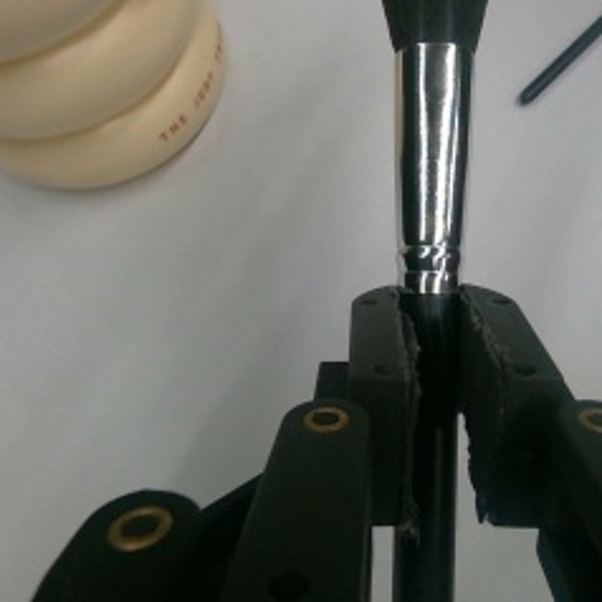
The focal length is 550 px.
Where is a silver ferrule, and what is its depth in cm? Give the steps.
Location: (431, 64)
Opposite edges: (435, 44), (435, 292)
Size in pixels = 292 - 44 = 248 px
Physical size ~ 3.9 cm
Distance from the camera = focal length * physical size / size in pixels = 550 * 3.9 / 248 = 8.6 cm
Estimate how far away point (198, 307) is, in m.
0.199
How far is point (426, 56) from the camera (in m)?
0.085
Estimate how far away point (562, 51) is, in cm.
22.9
